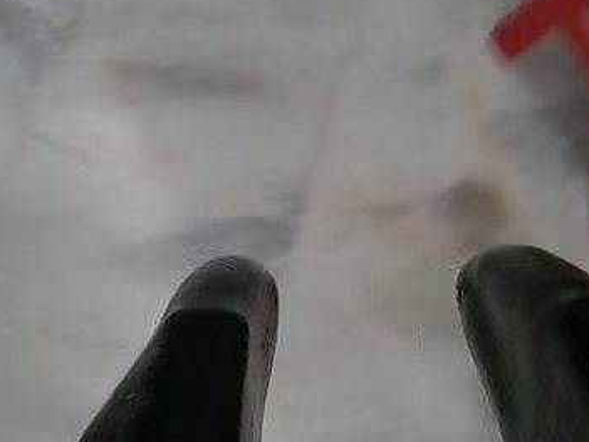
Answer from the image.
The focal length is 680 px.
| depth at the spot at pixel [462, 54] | 0.848 m. |
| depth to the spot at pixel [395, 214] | 0.768 m. |
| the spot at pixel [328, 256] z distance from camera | 0.733 m. |
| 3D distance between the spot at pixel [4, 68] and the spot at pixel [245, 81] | 0.269 m. |
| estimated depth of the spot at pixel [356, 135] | 0.789 m. |
